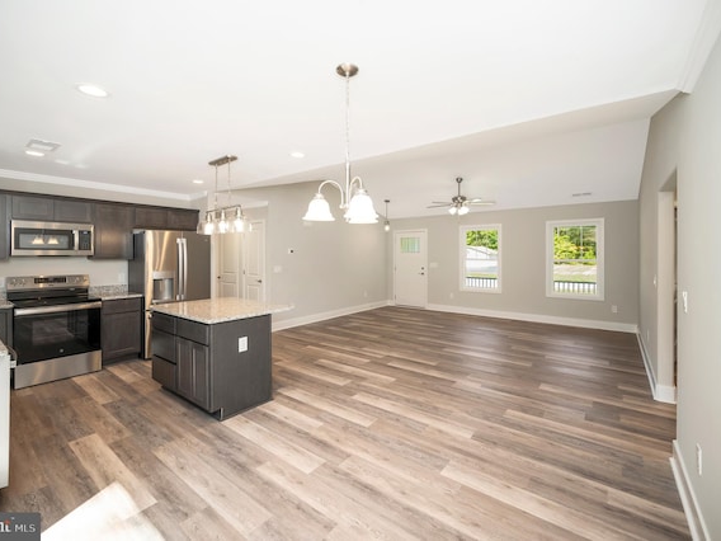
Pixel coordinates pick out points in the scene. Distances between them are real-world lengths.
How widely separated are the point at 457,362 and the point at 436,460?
225 cm

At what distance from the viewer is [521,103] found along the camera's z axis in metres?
2.33

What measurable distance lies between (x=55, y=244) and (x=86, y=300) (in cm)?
78

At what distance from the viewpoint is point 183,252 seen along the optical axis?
15.5 ft

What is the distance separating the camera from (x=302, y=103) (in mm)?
2349

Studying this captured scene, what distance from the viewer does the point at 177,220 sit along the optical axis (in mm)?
5186

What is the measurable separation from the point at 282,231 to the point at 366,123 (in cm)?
387

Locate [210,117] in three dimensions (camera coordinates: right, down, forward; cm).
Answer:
(-117, -119, 259)

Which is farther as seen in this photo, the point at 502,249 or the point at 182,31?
the point at 502,249

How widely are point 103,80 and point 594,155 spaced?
18.0ft

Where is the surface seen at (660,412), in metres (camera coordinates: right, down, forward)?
(2.73, 1.29, 3.05)

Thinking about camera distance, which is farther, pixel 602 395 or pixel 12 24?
pixel 602 395

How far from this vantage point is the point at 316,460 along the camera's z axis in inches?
93.0

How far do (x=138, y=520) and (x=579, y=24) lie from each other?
3.32 m

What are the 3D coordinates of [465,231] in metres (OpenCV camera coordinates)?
(2.51, -0.92, 8.02)

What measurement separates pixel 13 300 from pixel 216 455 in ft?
11.1

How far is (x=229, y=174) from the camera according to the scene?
4.33 meters

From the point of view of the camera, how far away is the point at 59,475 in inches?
85.6

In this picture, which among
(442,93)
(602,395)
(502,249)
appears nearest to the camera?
(442,93)

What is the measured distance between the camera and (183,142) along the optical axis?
3132mm

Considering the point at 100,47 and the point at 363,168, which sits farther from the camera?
the point at 363,168

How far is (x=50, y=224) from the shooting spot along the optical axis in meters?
4.00

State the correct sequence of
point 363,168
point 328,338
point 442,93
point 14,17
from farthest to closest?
point 328,338 → point 363,168 → point 442,93 → point 14,17
